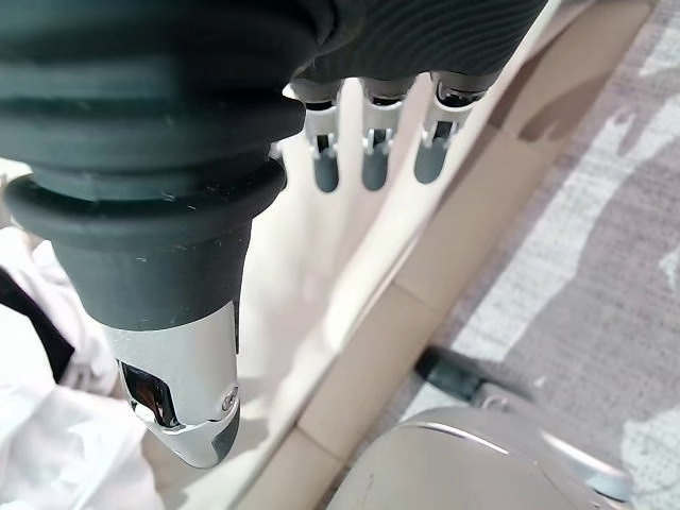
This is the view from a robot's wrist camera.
[INFO] the spot at (210, 461) depth from viewpoint (inches): 4
[INFO] nearer the camera, the spot at (677, 313) or the spot at (66, 466): spot at (66, 466)
[INFO] the spot at (80, 218) depth value (inches): 2
[INFO] camera depth of the spot at (375, 457) (inches): 8
[INFO] distance from camera to the spot at (186, 491) (inches): 11
[INFO] Distance (the spot at (33, 64), the spot at (210, 461)) (inches): 4
[INFO] distance between the spot at (186, 491) and the spot at (66, 466) (inches): 4
